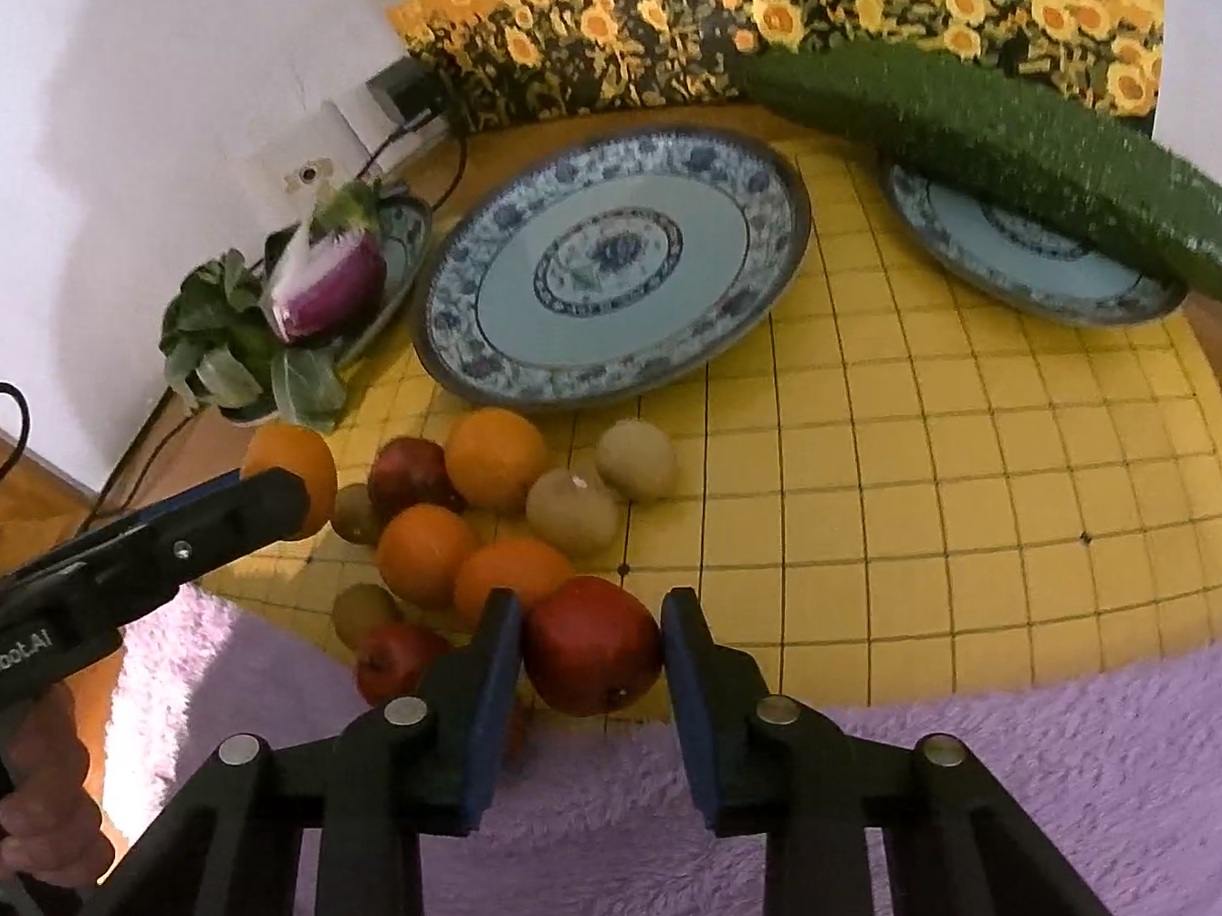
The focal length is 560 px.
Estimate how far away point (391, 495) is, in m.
0.184
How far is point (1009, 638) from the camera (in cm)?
11.4
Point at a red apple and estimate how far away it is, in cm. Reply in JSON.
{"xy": [592, 642], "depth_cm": 11.1}
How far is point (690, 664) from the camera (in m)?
0.094
